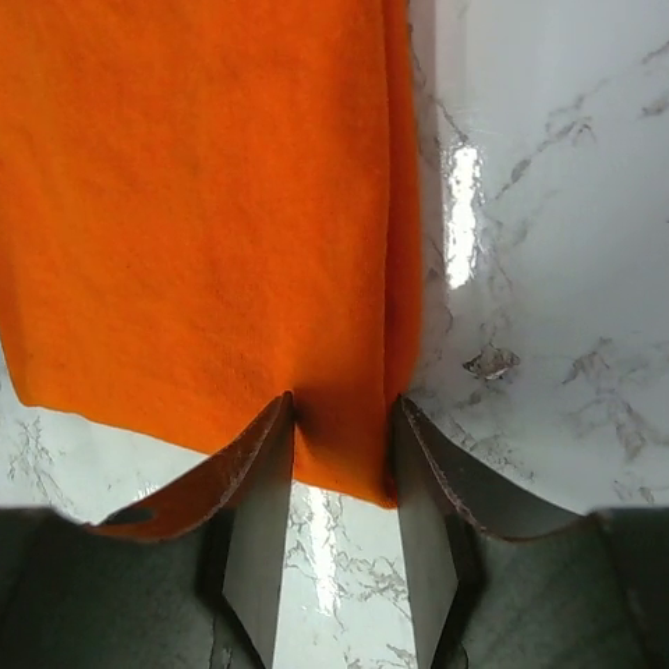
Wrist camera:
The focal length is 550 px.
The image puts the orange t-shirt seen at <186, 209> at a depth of 6.3 inches.
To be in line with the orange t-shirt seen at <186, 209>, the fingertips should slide 1.8 inches left.
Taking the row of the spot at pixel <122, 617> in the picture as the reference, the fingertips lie above it.
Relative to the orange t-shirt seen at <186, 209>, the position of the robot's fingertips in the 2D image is lower.
